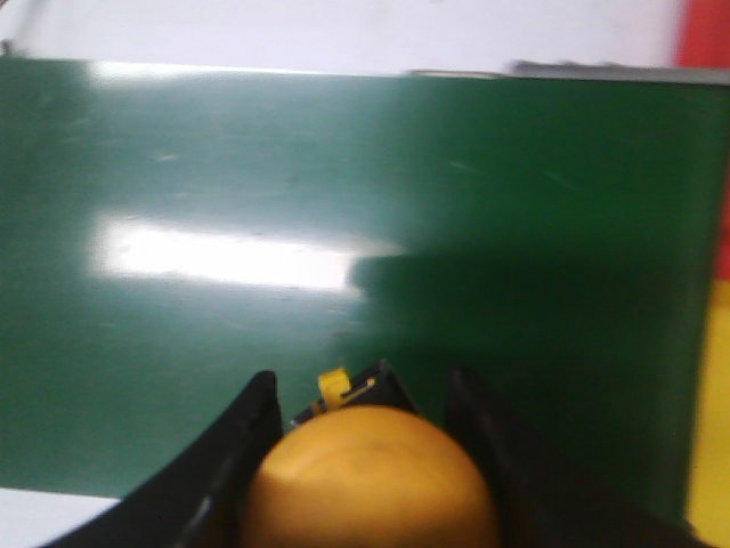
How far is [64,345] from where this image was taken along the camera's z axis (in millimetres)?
195

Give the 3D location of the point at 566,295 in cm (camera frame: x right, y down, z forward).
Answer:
(6.7, 1.1, 18.5)

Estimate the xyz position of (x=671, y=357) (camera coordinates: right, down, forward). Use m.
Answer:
(0.100, 0.031, 0.183)

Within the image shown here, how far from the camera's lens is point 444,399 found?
0.187m

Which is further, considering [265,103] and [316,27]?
[316,27]

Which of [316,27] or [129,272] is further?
[316,27]

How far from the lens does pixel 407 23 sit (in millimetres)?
258

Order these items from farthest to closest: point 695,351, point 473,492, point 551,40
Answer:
point 551,40 → point 695,351 → point 473,492

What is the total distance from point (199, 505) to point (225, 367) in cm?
12.6

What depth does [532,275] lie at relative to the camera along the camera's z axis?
7.33 inches

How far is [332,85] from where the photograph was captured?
0.625 feet

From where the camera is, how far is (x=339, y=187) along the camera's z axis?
0.191m

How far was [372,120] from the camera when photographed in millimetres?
190

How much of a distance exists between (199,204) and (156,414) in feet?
0.240

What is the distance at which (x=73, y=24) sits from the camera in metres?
0.266

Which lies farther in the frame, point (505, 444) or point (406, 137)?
point (406, 137)

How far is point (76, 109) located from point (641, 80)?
190 millimetres

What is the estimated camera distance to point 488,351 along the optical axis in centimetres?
18.6

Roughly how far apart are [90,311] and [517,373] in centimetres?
14.6

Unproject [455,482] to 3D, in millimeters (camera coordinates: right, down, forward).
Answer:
(14, 32, 81)

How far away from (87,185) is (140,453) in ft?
0.308

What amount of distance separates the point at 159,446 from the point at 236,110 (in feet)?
0.386

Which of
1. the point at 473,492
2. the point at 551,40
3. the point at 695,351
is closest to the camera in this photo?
the point at 473,492
